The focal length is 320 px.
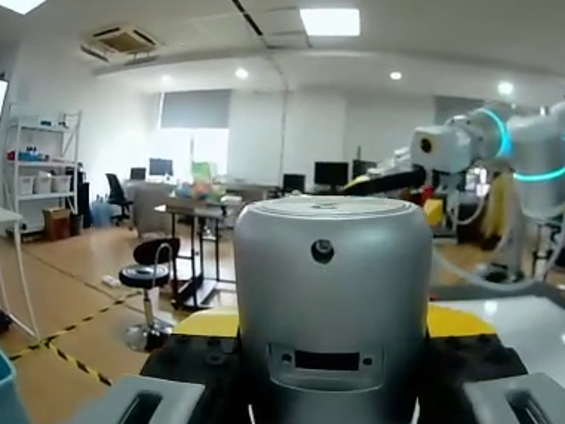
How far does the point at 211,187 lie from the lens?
7.292 ft

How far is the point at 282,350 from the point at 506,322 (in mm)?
587

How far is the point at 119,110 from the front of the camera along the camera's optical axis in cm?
474.8

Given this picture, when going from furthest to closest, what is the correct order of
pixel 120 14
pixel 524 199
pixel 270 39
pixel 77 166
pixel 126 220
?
pixel 126 220, pixel 77 166, pixel 270 39, pixel 120 14, pixel 524 199

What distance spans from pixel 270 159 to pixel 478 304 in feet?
14.479

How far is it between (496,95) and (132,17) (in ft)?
17.738

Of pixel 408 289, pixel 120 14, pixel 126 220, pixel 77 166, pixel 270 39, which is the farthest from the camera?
pixel 126 220

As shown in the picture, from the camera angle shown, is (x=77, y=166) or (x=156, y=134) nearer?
(x=77, y=166)

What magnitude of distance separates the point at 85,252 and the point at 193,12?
113.22 inches

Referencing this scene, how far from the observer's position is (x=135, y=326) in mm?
1819

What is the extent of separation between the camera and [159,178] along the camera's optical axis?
5.032 m

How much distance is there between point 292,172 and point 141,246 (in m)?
3.520

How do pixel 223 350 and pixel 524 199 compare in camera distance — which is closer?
pixel 223 350

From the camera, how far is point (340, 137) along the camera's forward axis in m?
4.638

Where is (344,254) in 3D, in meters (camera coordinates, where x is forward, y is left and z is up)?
(0.066, -0.013, -0.009)

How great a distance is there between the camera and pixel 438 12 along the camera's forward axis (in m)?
2.272

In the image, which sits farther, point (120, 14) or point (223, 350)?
point (120, 14)

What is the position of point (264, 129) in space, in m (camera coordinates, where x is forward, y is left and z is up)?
(4.779, 0.296, 1.267)

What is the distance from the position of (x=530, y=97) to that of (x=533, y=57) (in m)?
1.548

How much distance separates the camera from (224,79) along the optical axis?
181.34 inches

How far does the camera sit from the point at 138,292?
2.387 metres

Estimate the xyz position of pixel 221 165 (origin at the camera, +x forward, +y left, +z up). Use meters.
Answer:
(4.919, 0.980, 0.720)

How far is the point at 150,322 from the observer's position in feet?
5.637
